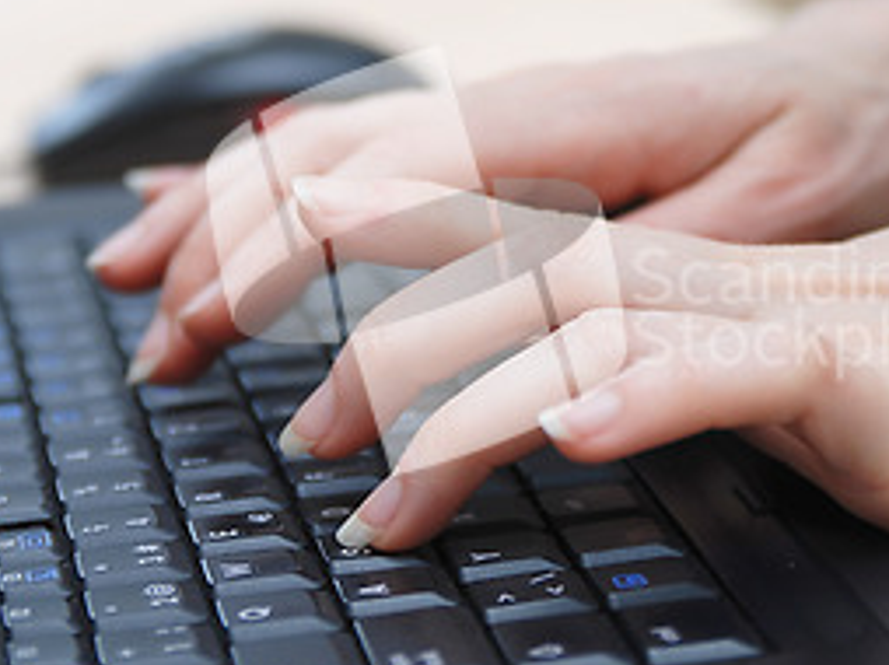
Q1. Could you estimate how far the keyboard key seen at column 428, row 652 is from the camera?
A1. 41.1 cm

Q2. Estimate the camera's range to the laptop keyboard.
A2. 45.2 cm

Q3. Say how far the keyboard key seen at column 428, row 652 is from the spot at pixel column 607, row 250.
A3. 9.6 cm

Q4. For the spot at pixel column 869, row 106 and the spot at pixel column 607, row 250, how much farther from the camera is the first?
A4. 11.2 cm

